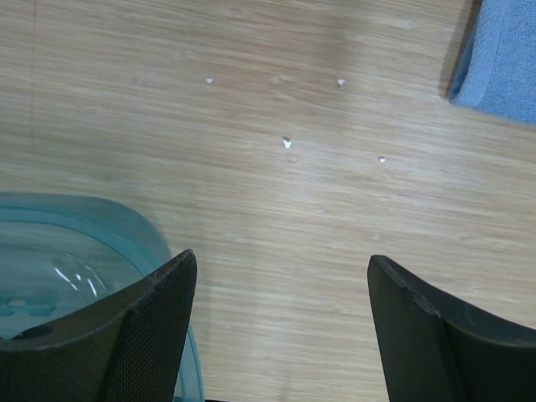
From the tips of the fingers, how far forward along the approach axis is the blue towel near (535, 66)? I need it in inches. A rough figure will do. Digits only.
Answer:
5
Tell me the sideways distance I'd have to cover to line up with the blue towel. I need it in inches. A rough figure will do. Digits only. Use signs: + is right.
Answer:
+6
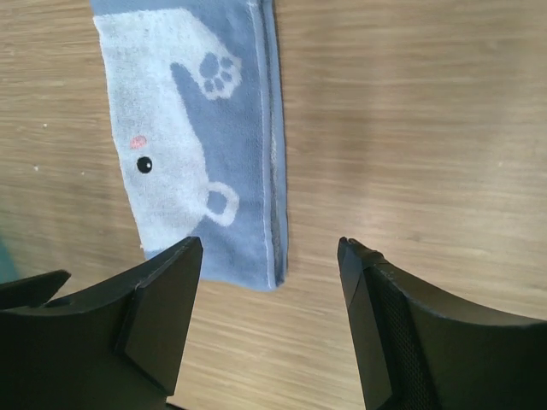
From the tips of the fingers, how far forward along the approach axis is the blue towel near (192, 64)? I need it in inches. A rough figure will do. Digits only.
Answer:
6
Tell me the sideways distance I'd have to cover to line up with the blue towel near (192, 64). I need it in inches. A rough figure will do. Digits only. Count right as positive.
Answer:
-2
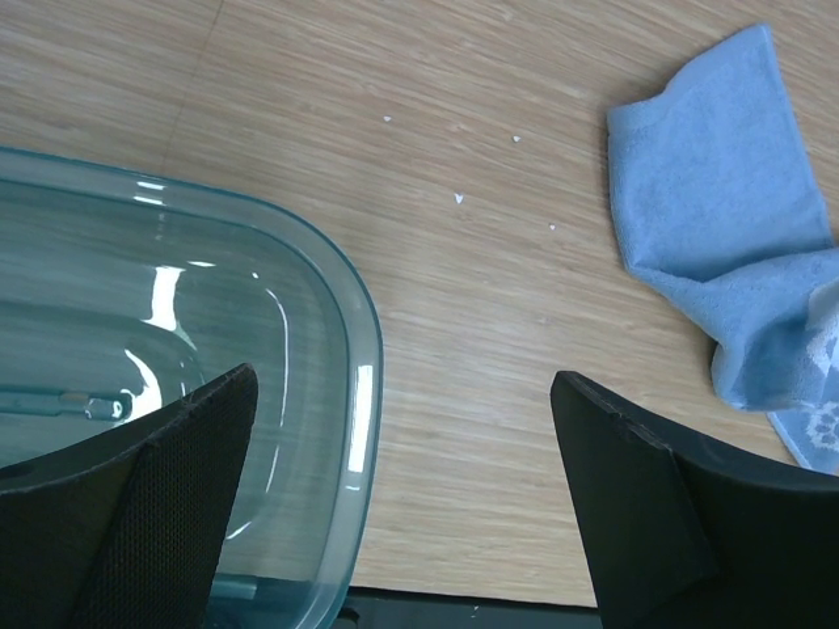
From the tips of the fingers, how far forward along the approach axis is the blue towel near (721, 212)? I need it in inches. A rough figure will do. Digits only.
Answer:
8
Tell me the sideways distance I'd have to cover to line up with the blue towel. I need it in inches. A rough figure will do. Digits only. Count right as positive.
Answer:
+9
